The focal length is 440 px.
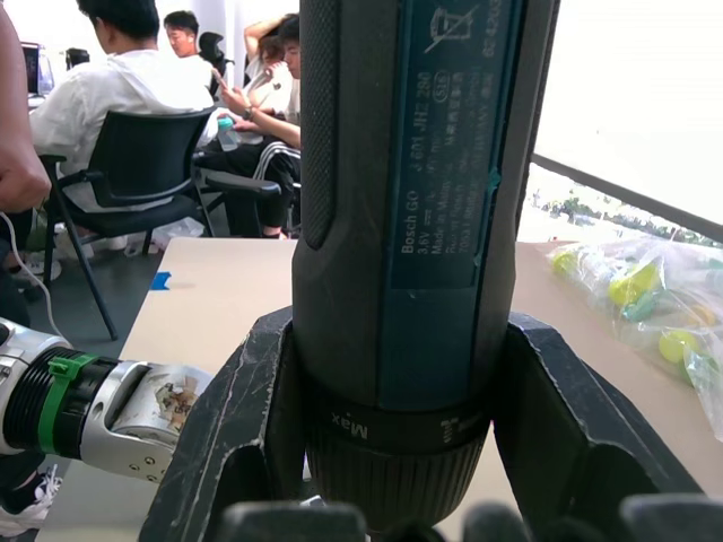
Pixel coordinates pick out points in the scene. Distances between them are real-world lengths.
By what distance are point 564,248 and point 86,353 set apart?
58.7 centimetres

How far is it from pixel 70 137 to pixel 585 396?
156.0 centimetres

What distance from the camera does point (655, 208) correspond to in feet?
2.845

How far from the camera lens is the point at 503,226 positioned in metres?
0.062

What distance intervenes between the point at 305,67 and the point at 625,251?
63.3 centimetres

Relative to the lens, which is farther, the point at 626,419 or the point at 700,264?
the point at 700,264

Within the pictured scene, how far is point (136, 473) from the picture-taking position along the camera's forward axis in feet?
0.754

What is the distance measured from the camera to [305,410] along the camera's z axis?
81 millimetres

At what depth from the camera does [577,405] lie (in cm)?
6.0

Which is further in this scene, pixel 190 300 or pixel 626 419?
pixel 190 300

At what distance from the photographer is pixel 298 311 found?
73 mm

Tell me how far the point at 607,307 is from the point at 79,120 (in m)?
1.398

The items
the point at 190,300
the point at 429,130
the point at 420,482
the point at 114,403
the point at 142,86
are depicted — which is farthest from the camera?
the point at 142,86

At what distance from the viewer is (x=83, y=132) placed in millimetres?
1281

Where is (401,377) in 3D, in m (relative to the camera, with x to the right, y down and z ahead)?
(0.006, 0.017, 0.067)

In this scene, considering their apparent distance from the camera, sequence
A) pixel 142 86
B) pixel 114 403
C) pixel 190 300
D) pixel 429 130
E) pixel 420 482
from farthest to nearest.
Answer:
pixel 142 86 → pixel 190 300 → pixel 114 403 → pixel 420 482 → pixel 429 130

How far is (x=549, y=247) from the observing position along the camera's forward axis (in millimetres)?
747

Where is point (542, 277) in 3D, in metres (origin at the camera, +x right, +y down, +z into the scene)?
(0.255, 0.014, 0.629)

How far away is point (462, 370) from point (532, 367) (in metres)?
0.011

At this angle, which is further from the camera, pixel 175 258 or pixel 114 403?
pixel 175 258

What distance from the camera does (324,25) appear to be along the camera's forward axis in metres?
0.057

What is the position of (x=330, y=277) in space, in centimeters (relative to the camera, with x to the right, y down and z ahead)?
(-0.5, 0.1, 6.5)
